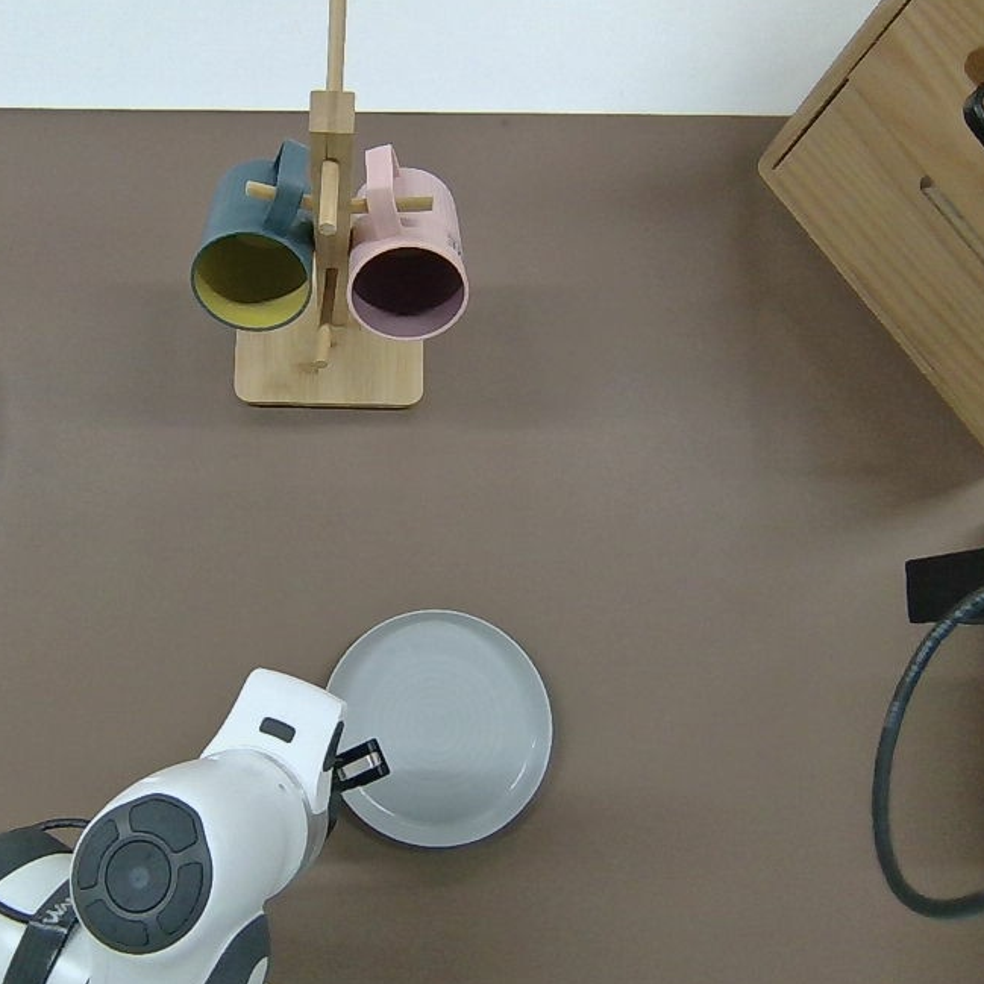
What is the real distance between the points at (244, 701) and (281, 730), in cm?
3.0
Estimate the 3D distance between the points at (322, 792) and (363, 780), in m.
0.122
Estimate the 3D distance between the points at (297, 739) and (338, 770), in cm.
9.9
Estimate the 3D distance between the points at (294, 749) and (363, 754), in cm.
12.8
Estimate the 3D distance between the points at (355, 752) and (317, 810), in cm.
12.9
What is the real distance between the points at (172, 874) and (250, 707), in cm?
16.3
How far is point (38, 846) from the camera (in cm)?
57.6
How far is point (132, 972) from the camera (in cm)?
48.8
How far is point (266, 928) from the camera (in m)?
0.560
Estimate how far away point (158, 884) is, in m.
0.484
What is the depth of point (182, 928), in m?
0.479
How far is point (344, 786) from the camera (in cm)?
71.3
